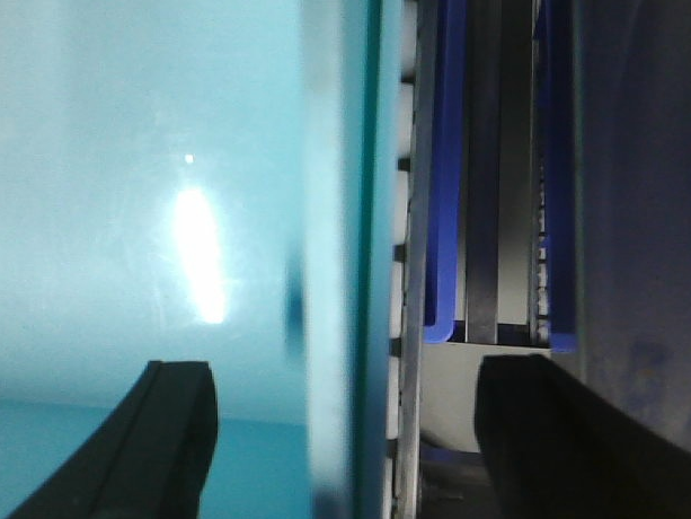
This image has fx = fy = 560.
### Give me the range from the camera to the point at [203, 45].
19.8 centimetres

### Say whether the point at [254, 14] is located less than 30 centimetres from the camera that shot this. Reply YES or NO.
YES

### At what distance from the camera does the point at [133, 186] appear?
20.5 centimetres

### Identify whichever of the point at [654, 472] and the point at [209, 165] lies farther from the camera.
the point at [209, 165]

### Find the distance between the point at [53, 265] and the camera.
21.0 centimetres

### How far off is the point at [203, 45] from the point at [209, 165]?
4.2 centimetres

### Is the point at [183, 62] less than 8 centimetres away from where the picture was taken? Reply YES or NO.
NO

### how far is the point at [133, 186] from the point at [654, 472] in real life
18.4 centimetres

